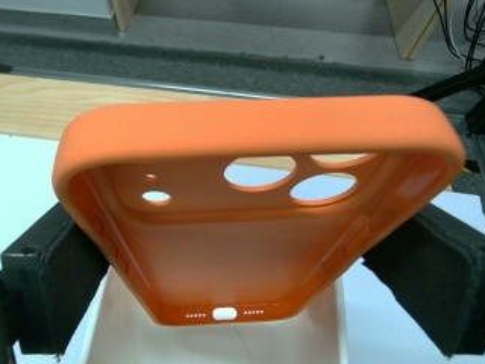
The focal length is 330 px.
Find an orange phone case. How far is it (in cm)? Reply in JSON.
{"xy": [232, 238], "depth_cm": 8.9}
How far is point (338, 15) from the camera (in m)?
1.461
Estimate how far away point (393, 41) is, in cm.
137.5
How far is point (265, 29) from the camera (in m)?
1.411
